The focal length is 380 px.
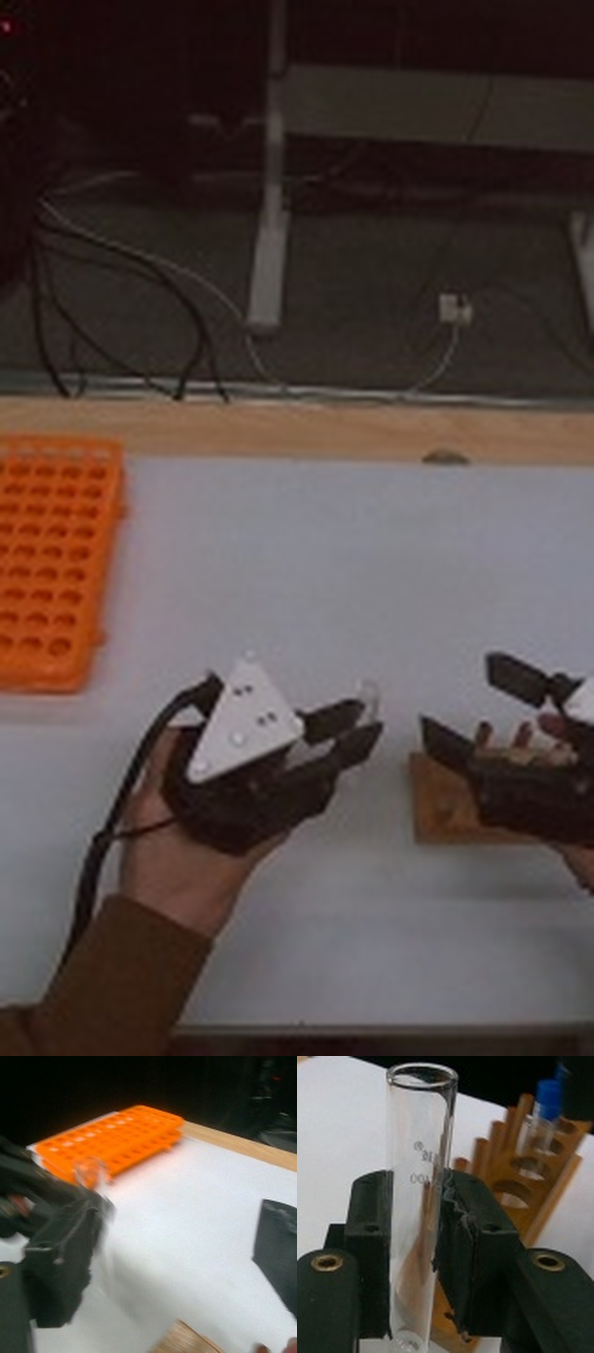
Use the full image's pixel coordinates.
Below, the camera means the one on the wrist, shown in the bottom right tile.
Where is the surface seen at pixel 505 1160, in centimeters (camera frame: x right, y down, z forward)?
(3.3, -2.6, 22.5)

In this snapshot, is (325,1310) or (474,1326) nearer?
(325,1310)

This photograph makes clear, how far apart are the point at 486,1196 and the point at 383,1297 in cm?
3.4

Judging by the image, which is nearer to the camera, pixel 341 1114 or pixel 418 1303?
pixel 418 1303

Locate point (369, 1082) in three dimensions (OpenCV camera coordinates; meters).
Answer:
(-0.099, -0.158, 0.478)

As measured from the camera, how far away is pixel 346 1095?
44.4 centimetres

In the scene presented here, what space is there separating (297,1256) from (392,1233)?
194 millimetres

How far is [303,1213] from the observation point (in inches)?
11.11

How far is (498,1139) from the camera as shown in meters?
0.279

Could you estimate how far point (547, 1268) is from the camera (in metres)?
0.076

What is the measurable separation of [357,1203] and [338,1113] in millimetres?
352

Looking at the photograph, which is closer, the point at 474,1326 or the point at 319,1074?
the point at 474,1326

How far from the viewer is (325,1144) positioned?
359mm

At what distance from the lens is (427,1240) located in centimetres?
8.6

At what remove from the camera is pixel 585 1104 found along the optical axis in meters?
0.099

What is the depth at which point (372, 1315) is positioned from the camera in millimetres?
87

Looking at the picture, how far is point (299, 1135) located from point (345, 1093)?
0.110 metres
